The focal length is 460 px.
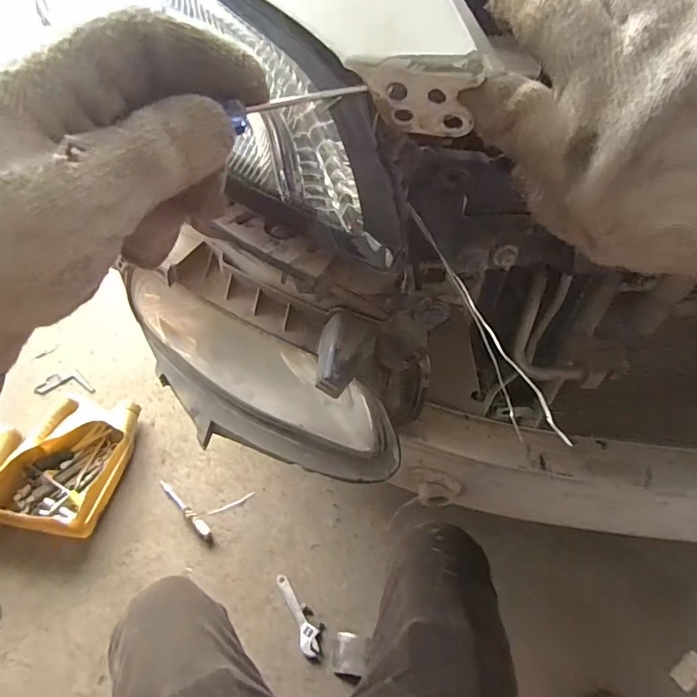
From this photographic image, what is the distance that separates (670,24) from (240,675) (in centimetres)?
70.1

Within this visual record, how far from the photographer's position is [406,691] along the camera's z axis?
20.32 inches

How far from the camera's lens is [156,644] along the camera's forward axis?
58.4 cm

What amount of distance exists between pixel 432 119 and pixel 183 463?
39.52 inches

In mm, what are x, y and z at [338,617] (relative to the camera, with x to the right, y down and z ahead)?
(-19, 493, 841)

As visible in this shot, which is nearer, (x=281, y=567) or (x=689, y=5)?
(x=689, y=5)

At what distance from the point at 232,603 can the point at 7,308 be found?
864 millimetres

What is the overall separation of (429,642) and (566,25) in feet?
1.949

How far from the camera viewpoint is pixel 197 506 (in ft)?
3.160

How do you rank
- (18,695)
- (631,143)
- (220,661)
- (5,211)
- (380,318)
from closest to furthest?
(5,211) < (631,143) < (380,318) < (220,661) < (18,695)

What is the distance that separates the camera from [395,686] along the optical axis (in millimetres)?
524

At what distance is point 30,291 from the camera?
151mm

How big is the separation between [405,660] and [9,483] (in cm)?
87.3

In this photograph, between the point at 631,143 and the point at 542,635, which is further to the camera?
the point at 542,635

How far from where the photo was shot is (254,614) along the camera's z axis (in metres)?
0.847

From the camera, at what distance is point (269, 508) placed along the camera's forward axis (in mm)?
975

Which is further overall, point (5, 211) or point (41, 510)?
point (41, 510)

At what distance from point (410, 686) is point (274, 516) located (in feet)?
1.649

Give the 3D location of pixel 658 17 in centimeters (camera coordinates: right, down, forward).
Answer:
(10.4, -11.2, 15.4)

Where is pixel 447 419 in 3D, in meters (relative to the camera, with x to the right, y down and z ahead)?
(0.084, 0.060, 0.388)

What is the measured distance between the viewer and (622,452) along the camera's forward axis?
36.9 centimetres

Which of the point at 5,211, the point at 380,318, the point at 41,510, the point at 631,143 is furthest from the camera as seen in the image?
the point at 41,510

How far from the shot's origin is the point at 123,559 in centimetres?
91.1
